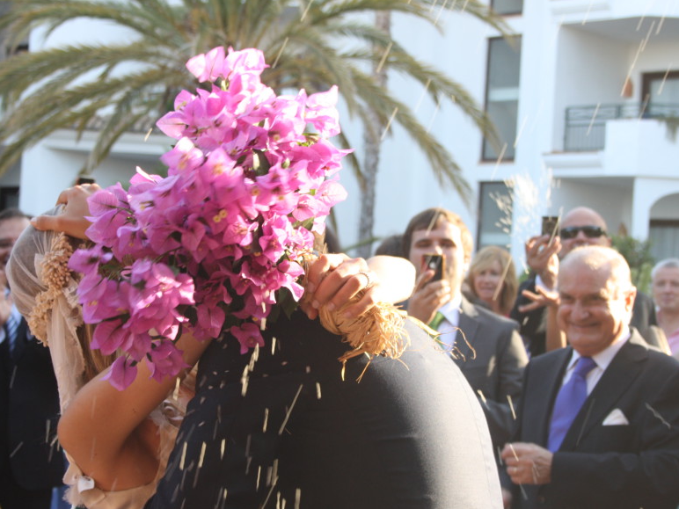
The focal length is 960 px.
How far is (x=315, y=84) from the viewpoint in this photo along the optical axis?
1504 centimetres

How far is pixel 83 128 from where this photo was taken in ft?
38.5

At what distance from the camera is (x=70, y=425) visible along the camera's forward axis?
2.50 meters

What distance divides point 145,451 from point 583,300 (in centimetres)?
244

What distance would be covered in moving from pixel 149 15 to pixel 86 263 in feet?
33.3

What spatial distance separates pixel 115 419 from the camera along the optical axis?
2.44m

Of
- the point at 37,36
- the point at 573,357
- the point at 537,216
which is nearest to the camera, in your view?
the point at 573,357

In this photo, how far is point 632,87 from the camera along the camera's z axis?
72.7 ft

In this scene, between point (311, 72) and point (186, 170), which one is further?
point (311, 72)

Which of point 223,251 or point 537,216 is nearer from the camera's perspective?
point 223,251

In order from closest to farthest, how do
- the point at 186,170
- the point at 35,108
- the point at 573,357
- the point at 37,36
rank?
the point at 186,170 → the point at 573,357 → the point at 35,108 → the point at 37,36

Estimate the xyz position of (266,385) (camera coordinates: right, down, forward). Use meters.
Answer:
(-0.17, 0.30, 2.21)

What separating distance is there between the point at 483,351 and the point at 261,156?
10.6ft

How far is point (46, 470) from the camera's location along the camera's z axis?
4.90m

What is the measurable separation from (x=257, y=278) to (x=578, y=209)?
464cm

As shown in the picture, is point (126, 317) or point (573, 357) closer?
point (126, 317)

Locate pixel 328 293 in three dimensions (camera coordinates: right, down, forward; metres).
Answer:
(-0.02, 0.09, 2.17)

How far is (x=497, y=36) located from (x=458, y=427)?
20813 millimetres

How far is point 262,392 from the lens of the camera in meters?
2.20

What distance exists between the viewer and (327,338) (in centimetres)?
225

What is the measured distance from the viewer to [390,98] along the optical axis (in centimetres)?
1122

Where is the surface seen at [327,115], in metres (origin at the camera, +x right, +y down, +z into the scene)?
(-0.03, -0.32, 2.19)

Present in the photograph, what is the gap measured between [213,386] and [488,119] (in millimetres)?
9919
